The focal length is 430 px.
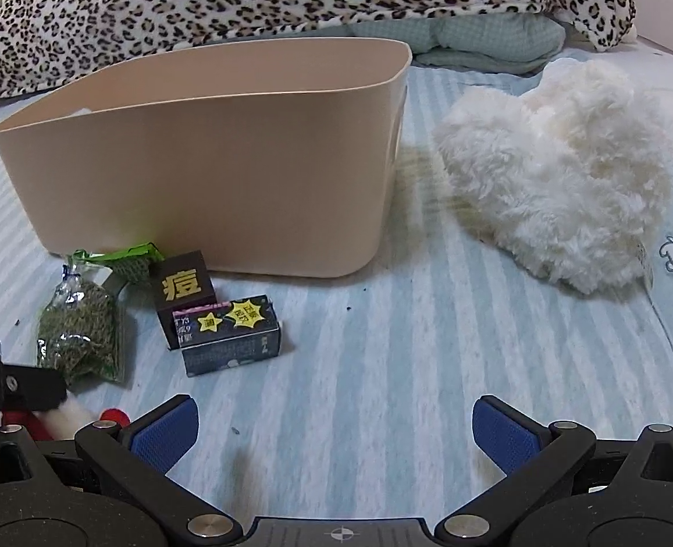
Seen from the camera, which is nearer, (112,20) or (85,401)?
(85,401)

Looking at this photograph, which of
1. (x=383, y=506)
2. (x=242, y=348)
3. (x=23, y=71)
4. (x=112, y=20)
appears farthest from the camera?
(x=23, y=71)

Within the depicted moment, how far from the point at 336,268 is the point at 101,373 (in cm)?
14.4

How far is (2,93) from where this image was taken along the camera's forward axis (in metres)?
0.681

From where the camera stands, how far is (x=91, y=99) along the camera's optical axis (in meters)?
0.345

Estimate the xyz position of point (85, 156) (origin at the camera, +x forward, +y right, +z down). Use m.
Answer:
(0.215, -0.145, -0.070)

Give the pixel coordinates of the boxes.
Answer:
(227, 336)

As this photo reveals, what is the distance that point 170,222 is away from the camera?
0.787ft

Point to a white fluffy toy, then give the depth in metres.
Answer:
[559, 176], 0.227 metres

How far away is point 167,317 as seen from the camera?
209 millimetres

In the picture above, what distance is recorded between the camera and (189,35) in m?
0.645

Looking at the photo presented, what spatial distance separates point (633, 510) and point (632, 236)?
21.1cm

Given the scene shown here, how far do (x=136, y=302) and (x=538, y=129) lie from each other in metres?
0.271

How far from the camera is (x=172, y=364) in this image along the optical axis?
0.701 feet

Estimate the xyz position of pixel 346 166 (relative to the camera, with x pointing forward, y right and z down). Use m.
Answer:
(0.208, 0.005, -0.052)

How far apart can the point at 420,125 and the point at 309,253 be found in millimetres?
281

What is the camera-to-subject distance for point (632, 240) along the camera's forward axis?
0.697 feet

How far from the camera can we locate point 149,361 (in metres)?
0.214

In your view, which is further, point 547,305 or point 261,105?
point 547,305
